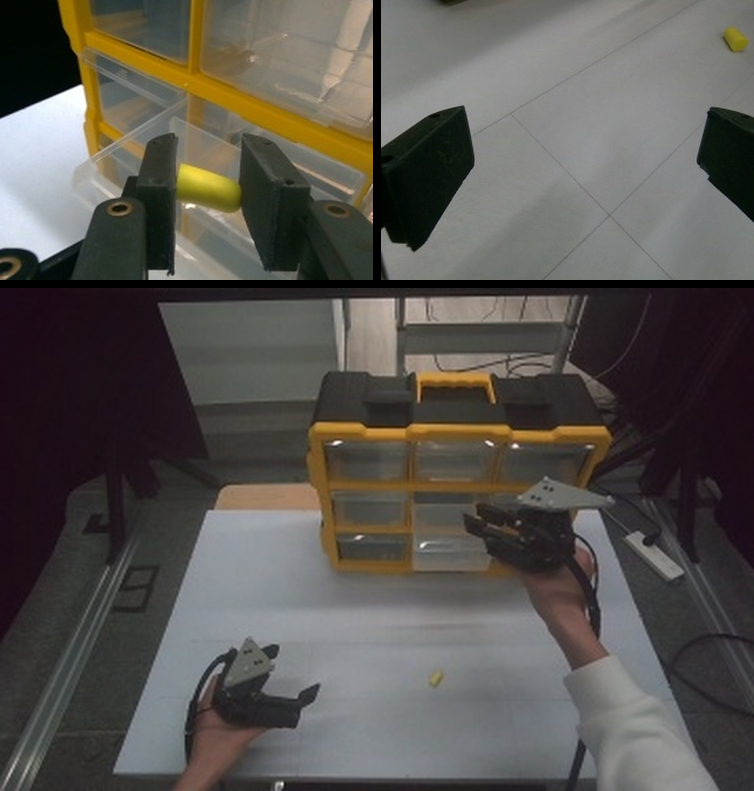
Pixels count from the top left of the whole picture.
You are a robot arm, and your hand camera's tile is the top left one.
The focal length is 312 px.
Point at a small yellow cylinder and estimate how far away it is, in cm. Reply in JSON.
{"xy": [207, 189], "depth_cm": 9.5}
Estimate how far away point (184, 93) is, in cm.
21.4
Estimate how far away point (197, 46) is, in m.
0.194
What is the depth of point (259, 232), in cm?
8.5
